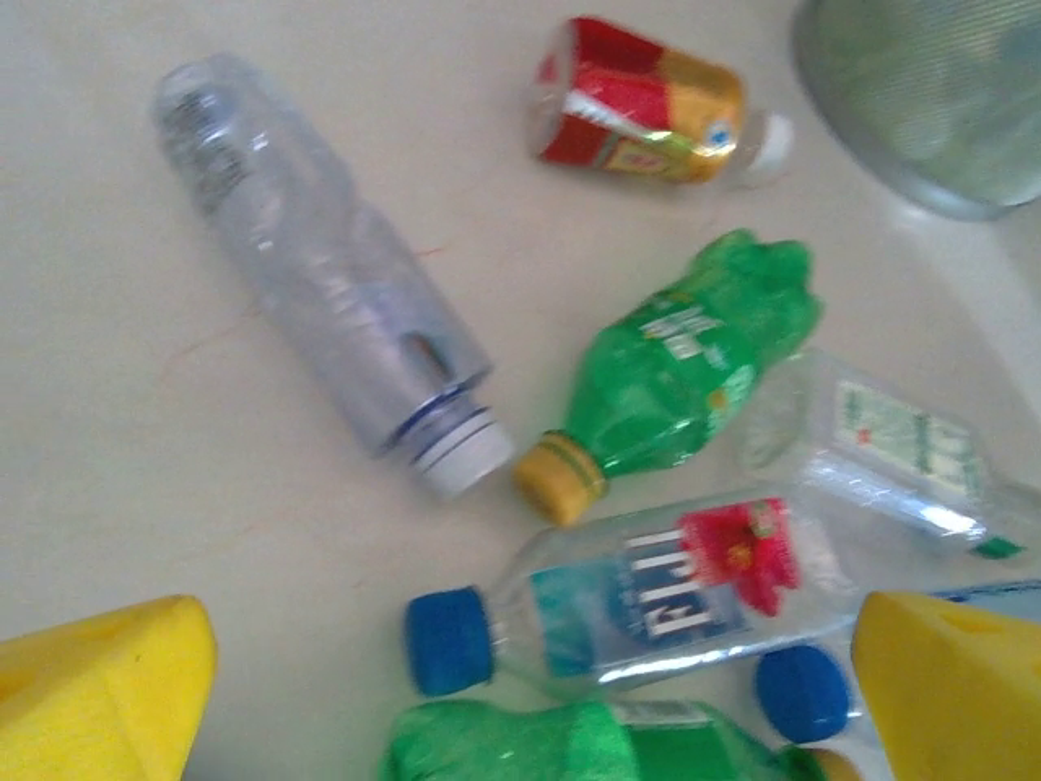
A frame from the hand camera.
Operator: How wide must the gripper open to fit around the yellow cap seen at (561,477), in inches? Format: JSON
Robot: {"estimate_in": 1.1}
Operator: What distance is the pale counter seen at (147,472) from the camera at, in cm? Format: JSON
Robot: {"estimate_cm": 22.0}
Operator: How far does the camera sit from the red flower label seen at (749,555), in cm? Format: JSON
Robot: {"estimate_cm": 22.3}
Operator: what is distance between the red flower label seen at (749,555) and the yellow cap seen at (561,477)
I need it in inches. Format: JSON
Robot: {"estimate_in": 2.8}
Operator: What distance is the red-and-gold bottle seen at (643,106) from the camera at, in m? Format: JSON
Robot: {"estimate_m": 0.290}
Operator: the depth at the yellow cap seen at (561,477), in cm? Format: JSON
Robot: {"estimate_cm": 22.3}
